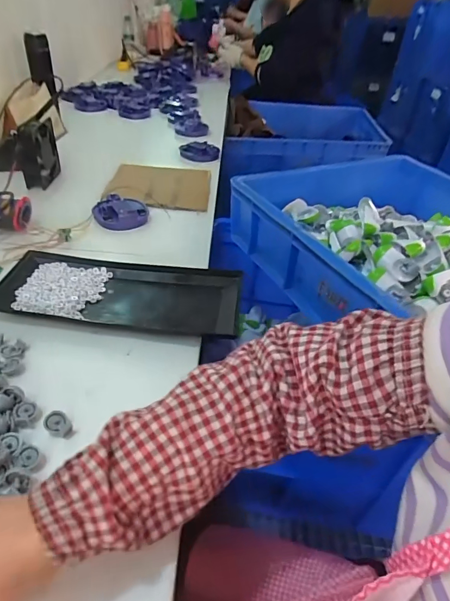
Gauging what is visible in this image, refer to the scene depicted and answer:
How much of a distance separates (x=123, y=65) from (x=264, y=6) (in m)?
0.907

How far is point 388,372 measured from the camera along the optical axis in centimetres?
27.9

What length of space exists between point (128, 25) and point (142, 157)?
1.305 metres

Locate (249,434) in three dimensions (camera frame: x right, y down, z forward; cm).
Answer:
(2.0, 11.2, 32.0)

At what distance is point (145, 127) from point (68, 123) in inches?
9.33

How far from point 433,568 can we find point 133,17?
2631mm

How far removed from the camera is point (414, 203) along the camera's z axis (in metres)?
0.850

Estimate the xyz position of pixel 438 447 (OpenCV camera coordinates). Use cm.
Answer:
(14.3, 10.0, 26.7)

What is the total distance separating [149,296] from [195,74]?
5.863 ft

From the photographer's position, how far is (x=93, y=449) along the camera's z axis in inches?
10.93

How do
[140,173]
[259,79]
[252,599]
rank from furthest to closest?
[259,79] → [140,173] → [252,599]

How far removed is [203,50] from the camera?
207.8 centimetres

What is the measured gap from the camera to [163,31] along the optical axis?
2.179 metres

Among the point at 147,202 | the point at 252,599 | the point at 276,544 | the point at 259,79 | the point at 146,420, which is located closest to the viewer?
the point at 146,420

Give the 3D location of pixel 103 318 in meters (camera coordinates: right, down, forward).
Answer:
(-0.174, 0.028, 0.556)

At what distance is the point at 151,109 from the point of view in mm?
1378

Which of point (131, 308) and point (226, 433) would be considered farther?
point (131, 308)

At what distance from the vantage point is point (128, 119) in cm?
131.9

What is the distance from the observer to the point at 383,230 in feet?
2.184

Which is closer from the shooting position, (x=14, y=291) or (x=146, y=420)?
(x=146, y=420)

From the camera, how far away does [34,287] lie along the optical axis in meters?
0.577

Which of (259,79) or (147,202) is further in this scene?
(259,79)

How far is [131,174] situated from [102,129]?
1.555 feet
